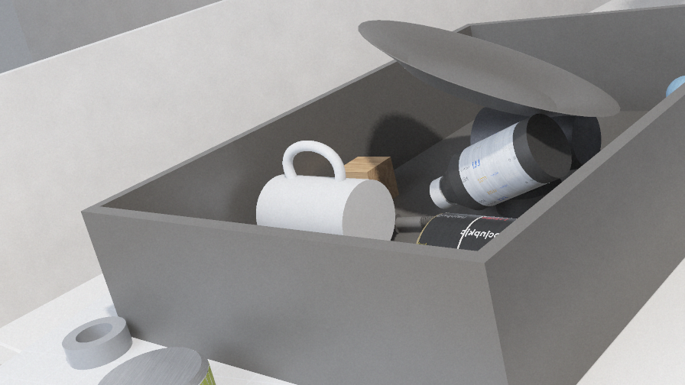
camera depth of the bottle at pixel (504, 165) (cm):
74.2
the mug at pixel (326, 200) depth estimate (cm):
77.6
the plate at pixel (487, 72) observed depth (cm):
87.6
camera depth of the point at (601, 83) (cm):
103.0
measured depth of the point at (188, 111) (cm):
115.8
nearer item, the point at (225, 232) vs the point at (550, 11):
point at (225, 232)
